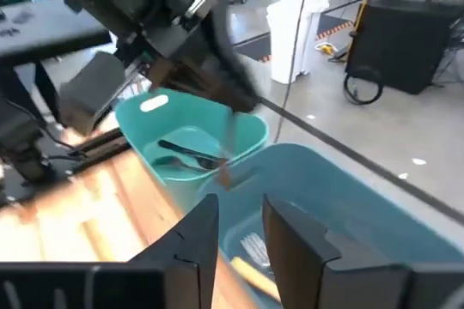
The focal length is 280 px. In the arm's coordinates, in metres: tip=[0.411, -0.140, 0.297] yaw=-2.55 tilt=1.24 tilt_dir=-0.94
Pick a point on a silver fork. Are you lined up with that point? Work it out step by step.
Silver fork: pixel (252, 243)
Where the gripper would land, going straight down: below the image
Error right in the image ~ 0.009 m
Error up in the image ~ 0.167 m
Image right, in the arm's axes = (cos(yaw), sin(yaw)) = (cos(-2.55), sin(-2.55)) = (-0.830, -0.558)
Image up, in the arm's axes = (-sin(yaw), cos(yaw)) = (0.558, -0.830)
Move = error right * image right + error up * image up = 0.009 * (-0.830, -0.558) + 0.167 * (0.558, -0.830) = (0.086, -0.144) m
New position = tip + move = (0.411, -0.140) + (0.086, -0.144) = (0.497, -0.284) m
Distance to move = sqrt(0.086**2 + (-0.144)**2) = 0.168 m
Lined up (within 0.02 m)? 0.168 >= 0.02, so no
